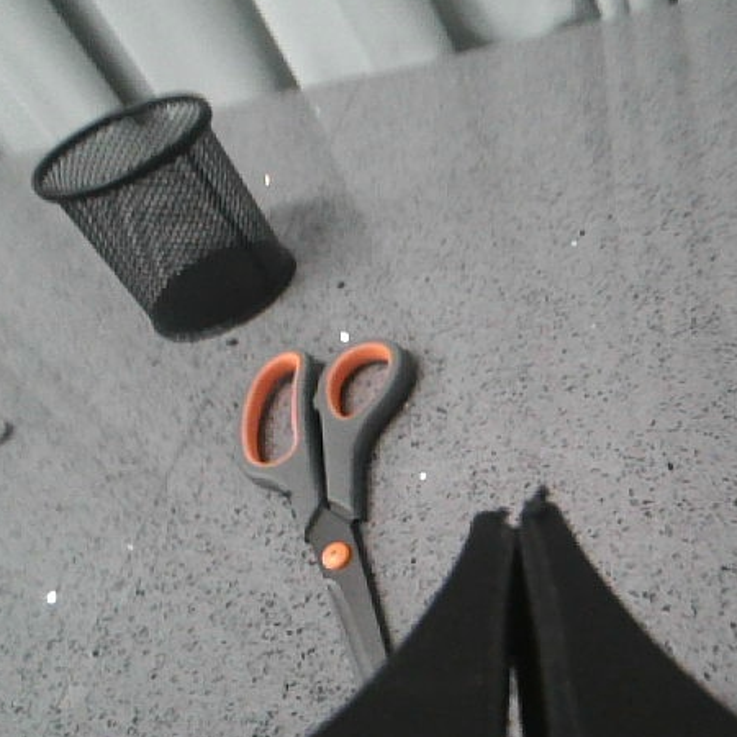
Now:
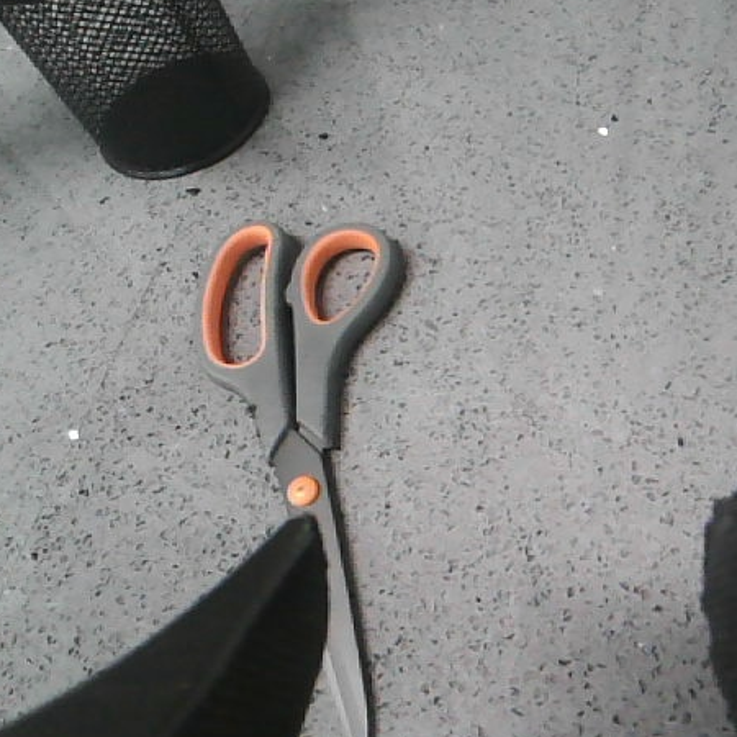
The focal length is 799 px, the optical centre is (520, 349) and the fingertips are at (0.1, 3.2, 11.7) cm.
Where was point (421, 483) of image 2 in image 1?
[442, 537]
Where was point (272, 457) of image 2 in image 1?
[307, 533]
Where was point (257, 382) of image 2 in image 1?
[291, 473]
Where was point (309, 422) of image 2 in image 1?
[339, 498]
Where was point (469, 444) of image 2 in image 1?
[482, 498]
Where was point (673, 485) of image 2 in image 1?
[668, 502]
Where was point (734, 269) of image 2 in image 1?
[698, 325]
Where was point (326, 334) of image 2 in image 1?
[350, 426]
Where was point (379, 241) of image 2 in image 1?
[391, 349]
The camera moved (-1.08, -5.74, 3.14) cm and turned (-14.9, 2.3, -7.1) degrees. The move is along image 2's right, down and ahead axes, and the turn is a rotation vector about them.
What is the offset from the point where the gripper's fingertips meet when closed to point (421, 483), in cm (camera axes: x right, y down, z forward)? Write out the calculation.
In image 1: (442, 537)
Lens distortion: small
With the camera's turn undone = (442, 537) rotated by (14.9, -2.3, 7.1) degrees = (402, 314)
Parallax in y = 314 - 483 = -169 px
Pixels from centre = 314 - 349 = -35 px
Depth = (focal length * move down - pixels from centre * move ahead) / parallax = (799 * (-5.74) - (-35) * 3.14) / (-169) = (-4586.26 - (-109.9)) / (-169) = -4476.36 / (-169) = 26.5 cm
Right of the camera = (x - centre x) * depth / focal length = (421 - 520) * 26.5 / 799 = -3.3 cm
Down from the camera = (y - centre y) * depth / focal length = (483 - 349) * 26.5 / 799 = 4.4 cm
Offset = (right, down, depth) - fingertips = (-3.3, 4.4, 26.5) - (0.1, 3.2, 11.7) = (-3.4, 1.2, 14.8) cm
Between the fingers? no
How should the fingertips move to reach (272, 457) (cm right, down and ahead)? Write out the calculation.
In image 1: (307, 533)
Lens distortion: small
With the camera's turn undone = (307, 533) rotated by (14.9, -2.3, 7.1) degrees = (269, 294)
Parallax in y = 294 - 457 = -163 px
Pixels from centre = 294 - 349 = -55 px
Depth = (focal length * move down - pixels from centre * move ahead) / parallax = (799 * (-5.74) - (-55) * 3.14) / (-163) = (-4586.26 - (-172.7)) / (-163) = -4413.56 / (-163) = 27.1 cm
Right of the camera = (x - centre x) * depth / focal length = (272 - 520) * 27.1 / 799 = -8.4 cm
Down from the camera = (y - centre y) * depth / focal length = (457 - 349) * 27.1 / 799 = 3.7 cm
Offset = (right, down, depth) - fingertips = (-8.4, 3.7, 27.1) - (0.1, 3.2, 11.7) = (-8.5, 0.5, 15.4) cm
Between the fingers? no
